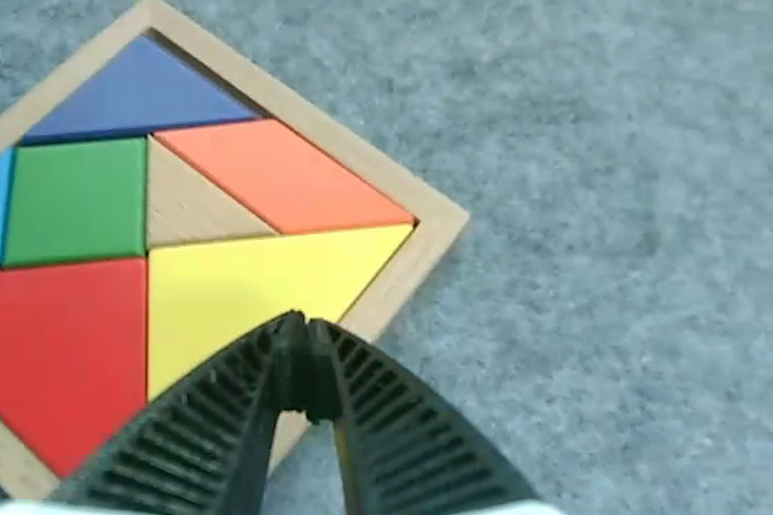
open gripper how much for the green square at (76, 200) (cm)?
Something like 3 centimetres.
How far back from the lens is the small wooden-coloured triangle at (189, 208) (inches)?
Its depth is about 6 inches.
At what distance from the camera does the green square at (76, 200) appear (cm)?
It's about 16 centimetres away.
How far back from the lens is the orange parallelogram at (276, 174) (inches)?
It's 7 inches away.
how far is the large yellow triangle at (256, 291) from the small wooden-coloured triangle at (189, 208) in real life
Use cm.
Roughly 3 centimetres.
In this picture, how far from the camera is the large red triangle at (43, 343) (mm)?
Its depth is about 148 millimetres.
